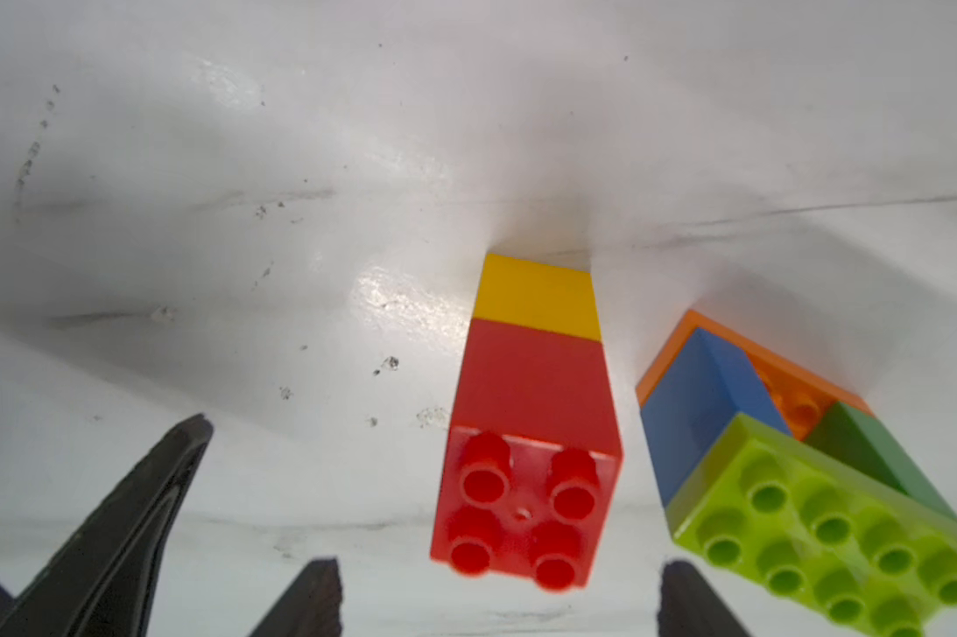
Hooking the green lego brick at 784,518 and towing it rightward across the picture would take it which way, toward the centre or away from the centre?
away from the centre

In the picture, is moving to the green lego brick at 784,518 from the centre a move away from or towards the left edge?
away from

